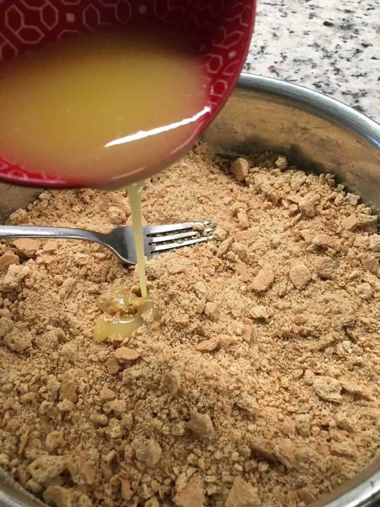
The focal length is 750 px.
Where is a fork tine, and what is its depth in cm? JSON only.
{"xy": [171, 227], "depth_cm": 52.6}
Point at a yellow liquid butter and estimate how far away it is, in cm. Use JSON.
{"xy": [138, 233], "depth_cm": 48.1}
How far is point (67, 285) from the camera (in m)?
0.495
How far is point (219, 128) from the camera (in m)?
0.569
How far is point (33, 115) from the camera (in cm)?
40.9
